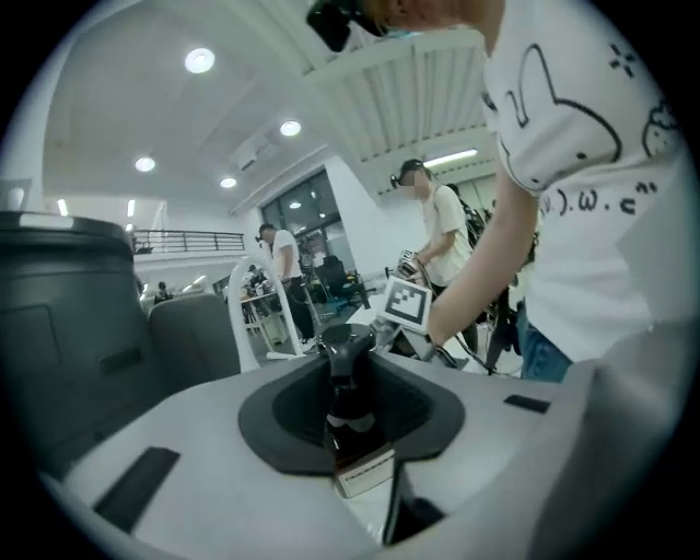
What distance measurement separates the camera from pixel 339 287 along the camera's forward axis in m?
3.13

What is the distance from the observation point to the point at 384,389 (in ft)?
0.28

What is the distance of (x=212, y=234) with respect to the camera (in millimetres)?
4832

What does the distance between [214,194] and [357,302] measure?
617.1 centimetres

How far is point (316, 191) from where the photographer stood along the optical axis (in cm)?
541.9

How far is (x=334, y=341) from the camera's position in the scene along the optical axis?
0.338ft

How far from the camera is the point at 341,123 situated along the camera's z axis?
161.0 cm

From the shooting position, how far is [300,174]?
198.64 inches

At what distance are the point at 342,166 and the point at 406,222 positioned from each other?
8.582 ft

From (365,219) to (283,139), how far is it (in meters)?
3.35

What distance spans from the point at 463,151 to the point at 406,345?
13.750 feet

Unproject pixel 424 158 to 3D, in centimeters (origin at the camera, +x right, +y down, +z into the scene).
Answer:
(158.0, -240.1, 274.9)

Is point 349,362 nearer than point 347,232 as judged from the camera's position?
Yes

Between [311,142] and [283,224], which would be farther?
[283,224]

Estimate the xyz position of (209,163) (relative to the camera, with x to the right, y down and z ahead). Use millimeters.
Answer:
(-3955, -3225, 3321)

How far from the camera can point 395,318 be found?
198mm

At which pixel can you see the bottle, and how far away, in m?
[352,421], 0.096 m

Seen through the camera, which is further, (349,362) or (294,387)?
(349,362)
